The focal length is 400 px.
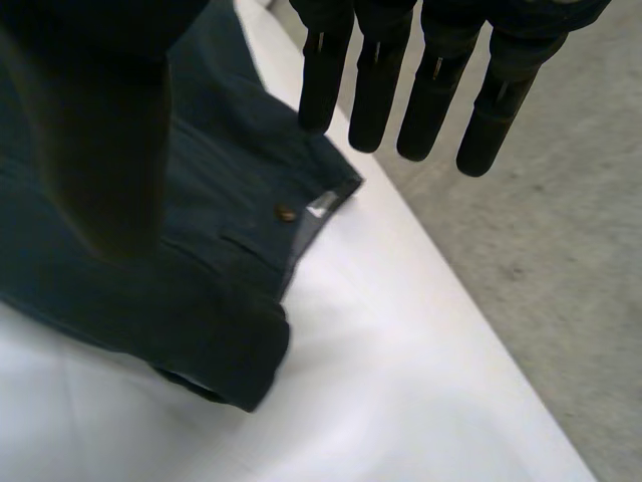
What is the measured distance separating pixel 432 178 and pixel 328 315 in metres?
0.41

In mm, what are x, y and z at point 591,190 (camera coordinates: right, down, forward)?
(351, -61, 502)

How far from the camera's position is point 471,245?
59.7 cm

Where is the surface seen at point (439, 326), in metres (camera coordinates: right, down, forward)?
(0.138, 0.100, 0.444)

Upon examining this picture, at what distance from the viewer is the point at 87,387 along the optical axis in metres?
0.17

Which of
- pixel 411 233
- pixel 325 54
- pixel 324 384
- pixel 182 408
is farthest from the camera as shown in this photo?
pixel 411 233

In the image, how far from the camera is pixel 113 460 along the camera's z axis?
0.16m

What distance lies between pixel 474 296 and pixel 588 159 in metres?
0.24

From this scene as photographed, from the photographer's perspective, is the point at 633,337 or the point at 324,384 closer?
the point at 324,384

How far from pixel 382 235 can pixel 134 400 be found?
37.1 centimetres

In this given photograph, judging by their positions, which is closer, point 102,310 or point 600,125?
point 102,310

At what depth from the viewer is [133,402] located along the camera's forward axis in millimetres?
179

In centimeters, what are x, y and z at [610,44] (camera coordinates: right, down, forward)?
(37.3, -24.6, 49.9)

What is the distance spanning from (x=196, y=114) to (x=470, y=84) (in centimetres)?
45.4

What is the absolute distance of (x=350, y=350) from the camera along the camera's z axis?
1.010ft

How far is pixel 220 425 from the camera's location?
19.9 cm

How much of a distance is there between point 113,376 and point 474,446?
0.30 m

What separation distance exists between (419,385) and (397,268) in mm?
157

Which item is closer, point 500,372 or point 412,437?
point 412,437

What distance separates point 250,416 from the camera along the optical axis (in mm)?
214

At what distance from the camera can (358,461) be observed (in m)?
0.24

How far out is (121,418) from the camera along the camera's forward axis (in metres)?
0.17

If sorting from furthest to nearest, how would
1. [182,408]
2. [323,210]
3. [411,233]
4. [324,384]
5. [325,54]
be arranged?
[411,233] → [323,210] → [324,384] → [182,408] → [325,54]
